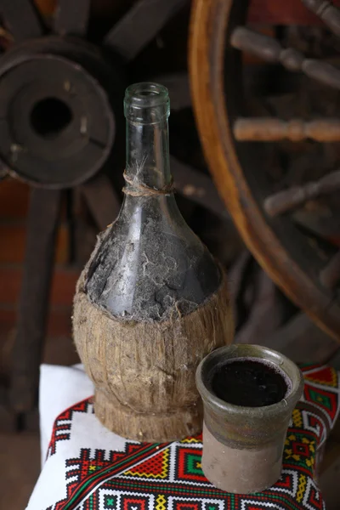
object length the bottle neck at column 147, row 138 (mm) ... 85
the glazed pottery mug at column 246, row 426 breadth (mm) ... 69
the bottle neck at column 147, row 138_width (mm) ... 34
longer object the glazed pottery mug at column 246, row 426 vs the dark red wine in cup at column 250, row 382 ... glazed pottery mug
